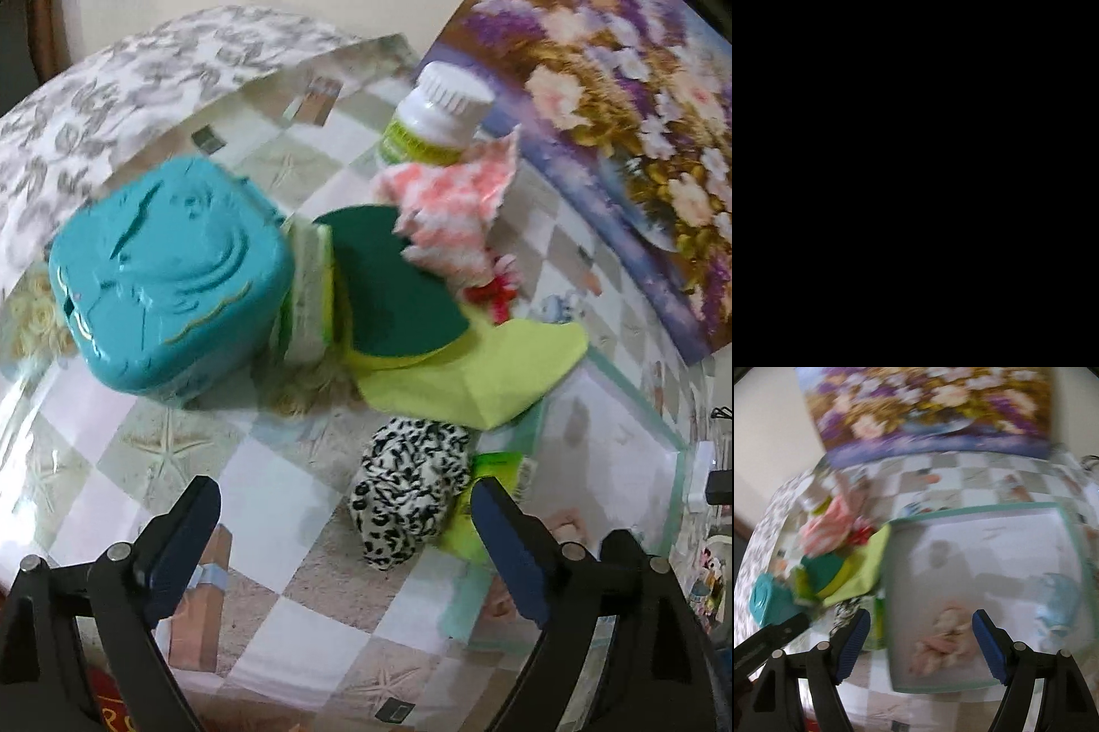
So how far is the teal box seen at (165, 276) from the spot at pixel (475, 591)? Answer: roughly 21.9 centimetres
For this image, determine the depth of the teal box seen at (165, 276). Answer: roughly 9.1 centimetres
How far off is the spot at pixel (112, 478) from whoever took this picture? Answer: roughly 13.8 centimetres
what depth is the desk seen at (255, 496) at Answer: roughly 16.3 centimetres
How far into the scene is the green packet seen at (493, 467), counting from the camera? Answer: roughly 17.8 centimetres
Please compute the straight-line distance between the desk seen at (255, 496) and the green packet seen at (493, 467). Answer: roughly 13.0 centimetres
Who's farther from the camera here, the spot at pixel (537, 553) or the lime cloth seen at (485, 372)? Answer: the lime cloth seen at (485, 372)
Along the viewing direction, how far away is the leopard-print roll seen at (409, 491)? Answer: roughly 15.8 centimetres
